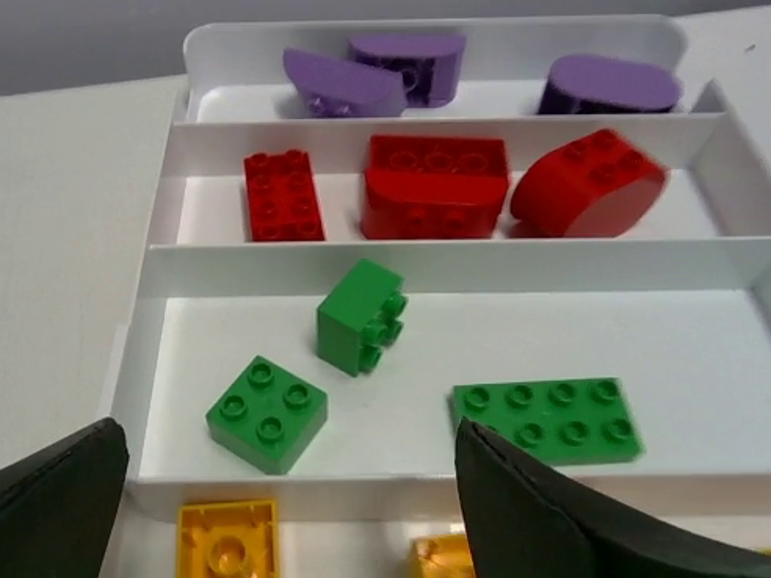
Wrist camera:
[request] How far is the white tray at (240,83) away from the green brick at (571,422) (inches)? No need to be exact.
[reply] The white tray at (240,83) and the green brick at (571,422) sit about 11 in from each other.
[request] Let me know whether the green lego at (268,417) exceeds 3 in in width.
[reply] no
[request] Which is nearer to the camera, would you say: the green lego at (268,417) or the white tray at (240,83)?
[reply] Of the green lego at (268,417) and the white tray at (240,83), the lower depth value goes to the green lego.
